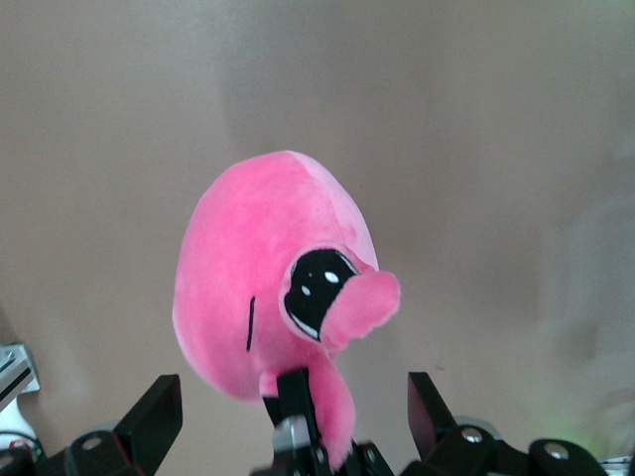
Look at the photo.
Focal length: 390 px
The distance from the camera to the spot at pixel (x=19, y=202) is 51.8 cm.
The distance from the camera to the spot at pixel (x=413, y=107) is 52.9 cm.
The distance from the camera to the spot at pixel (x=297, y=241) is 16.5 cm.
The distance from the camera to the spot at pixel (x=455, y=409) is 69.2 cm.
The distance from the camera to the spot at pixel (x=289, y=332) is 16.7 cm.
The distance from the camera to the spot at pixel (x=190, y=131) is 51.1 cm.
